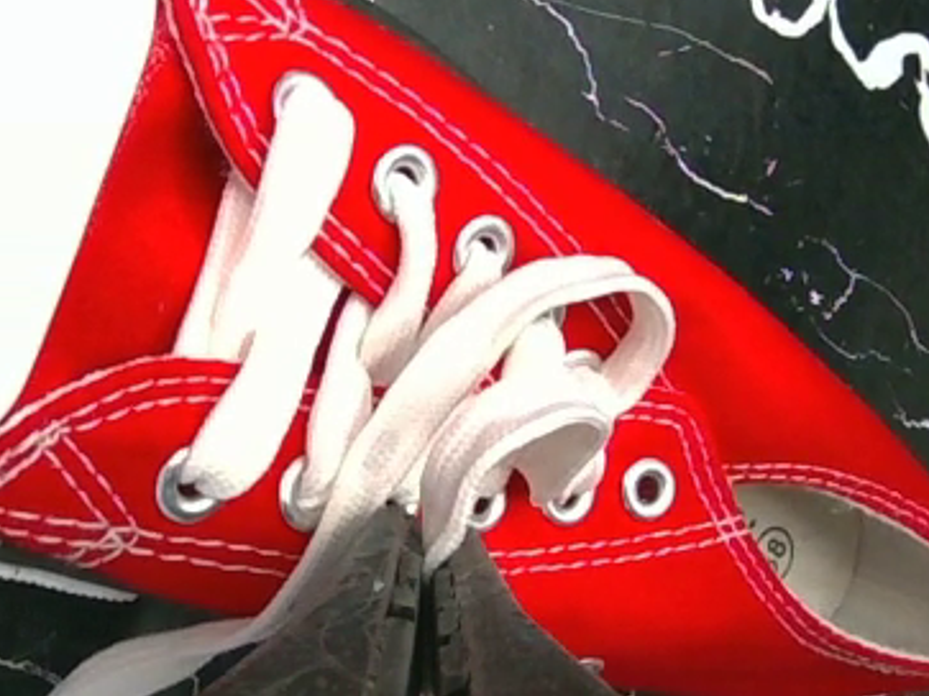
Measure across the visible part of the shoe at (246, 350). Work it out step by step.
Physical size ≈ 8.4 cm
Endpoints: (56, 588), (465, 79)
Size in the image = √((465 − 56)² + (588 − 79)²) = 653 px
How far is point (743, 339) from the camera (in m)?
0.176
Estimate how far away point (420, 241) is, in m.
0.142
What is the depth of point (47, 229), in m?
0.114
